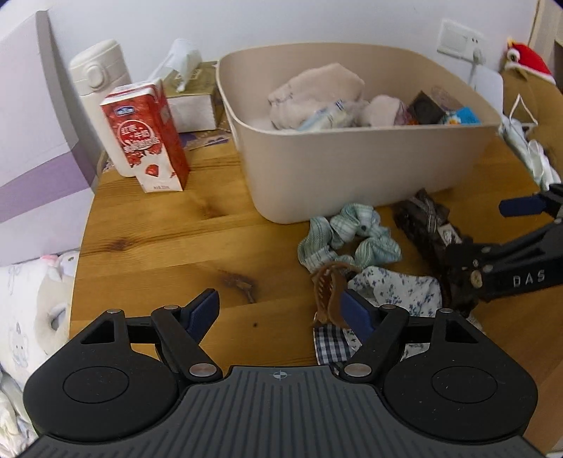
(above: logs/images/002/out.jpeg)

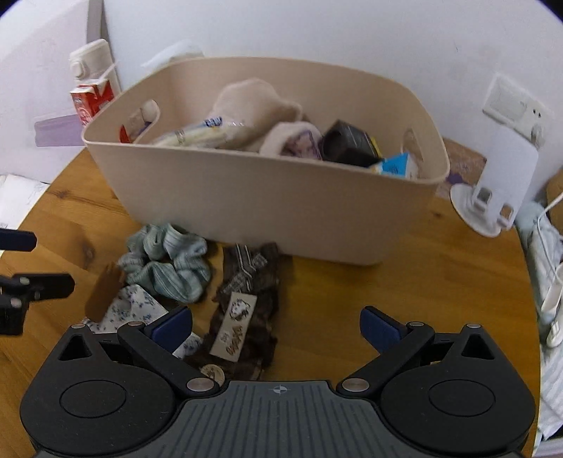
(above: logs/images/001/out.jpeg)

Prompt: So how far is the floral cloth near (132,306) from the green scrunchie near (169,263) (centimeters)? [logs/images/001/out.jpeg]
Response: 5.1 centimeters

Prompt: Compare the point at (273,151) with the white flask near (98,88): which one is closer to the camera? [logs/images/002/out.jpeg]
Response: The point at (273,151)

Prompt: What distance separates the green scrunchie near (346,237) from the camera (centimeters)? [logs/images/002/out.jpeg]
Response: 22.5 centimeters

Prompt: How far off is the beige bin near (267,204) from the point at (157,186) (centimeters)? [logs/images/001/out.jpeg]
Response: 7.9 centimeters

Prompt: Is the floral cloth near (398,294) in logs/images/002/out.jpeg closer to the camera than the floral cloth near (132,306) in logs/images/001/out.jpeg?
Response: No

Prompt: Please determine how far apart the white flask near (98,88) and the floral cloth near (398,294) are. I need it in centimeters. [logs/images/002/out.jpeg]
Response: 34.9 centimeters

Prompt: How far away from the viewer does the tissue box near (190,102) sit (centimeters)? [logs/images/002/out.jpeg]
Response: 32.0 centimeters

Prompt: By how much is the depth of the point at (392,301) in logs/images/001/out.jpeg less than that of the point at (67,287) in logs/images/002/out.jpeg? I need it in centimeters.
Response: 23.3 centimeters

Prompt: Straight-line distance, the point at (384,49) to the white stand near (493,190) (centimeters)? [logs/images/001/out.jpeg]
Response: 28.0 centimeters

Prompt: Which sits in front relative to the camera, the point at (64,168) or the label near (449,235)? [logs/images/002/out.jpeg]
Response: The label near (449,235)

